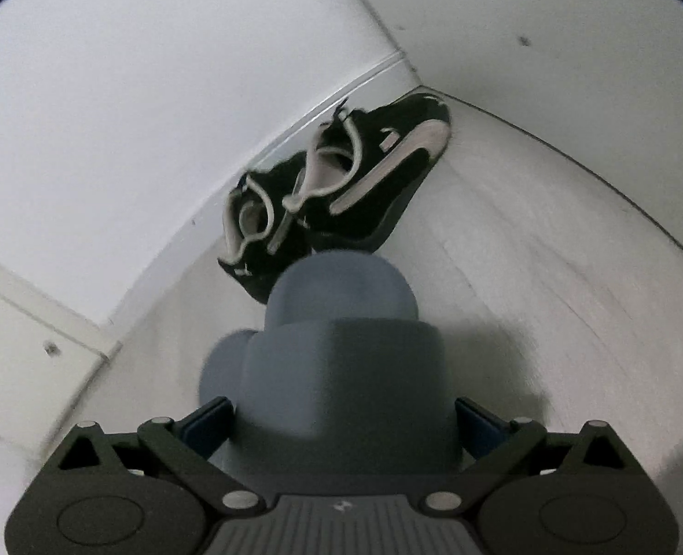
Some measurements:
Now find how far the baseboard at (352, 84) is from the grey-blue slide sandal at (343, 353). around 44.4 centimeters
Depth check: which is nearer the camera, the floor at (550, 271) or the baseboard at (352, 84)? the floor
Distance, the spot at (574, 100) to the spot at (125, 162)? around 52.6 centimeters
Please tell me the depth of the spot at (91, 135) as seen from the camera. around 35.8 centimeters
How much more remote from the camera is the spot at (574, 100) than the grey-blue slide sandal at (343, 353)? around 8.1 centimeters
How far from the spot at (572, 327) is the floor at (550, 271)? around 4.9 centimeters
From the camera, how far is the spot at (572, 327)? around 19.1 centimeters
